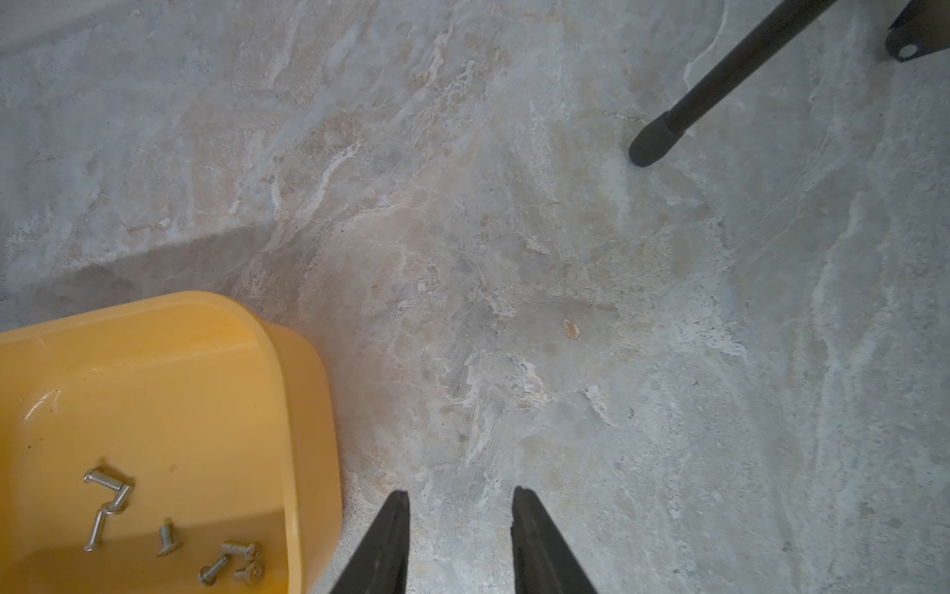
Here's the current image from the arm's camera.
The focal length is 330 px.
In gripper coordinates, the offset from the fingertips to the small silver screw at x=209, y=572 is 15.3 centimetres left, 13.2 centimetres down and 5.1 centimetres forward.
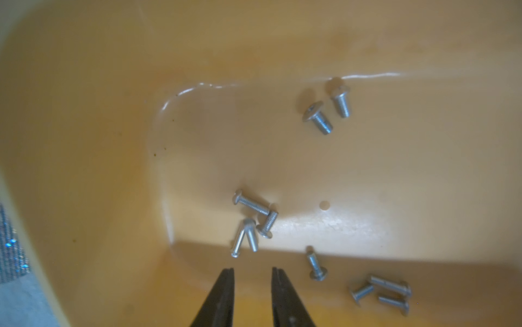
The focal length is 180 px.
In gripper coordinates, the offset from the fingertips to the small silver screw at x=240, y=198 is 0.9 centimetres left, 2.2 centimetres up and 3.1 centimetres forward.
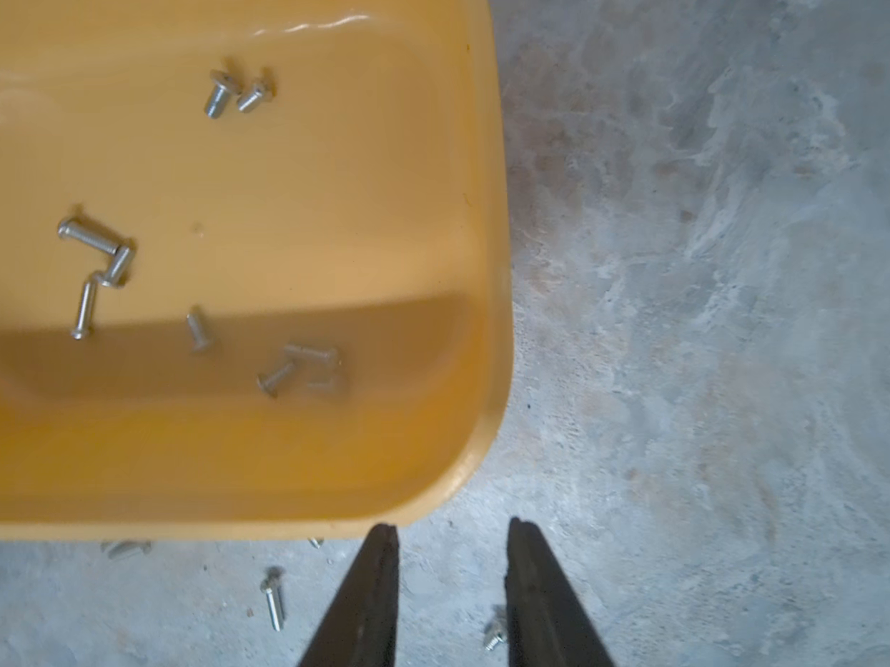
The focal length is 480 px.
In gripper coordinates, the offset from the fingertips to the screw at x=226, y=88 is 8.7 centimetres left, 6.4 centimetres up and 13.0 centimetres forward.
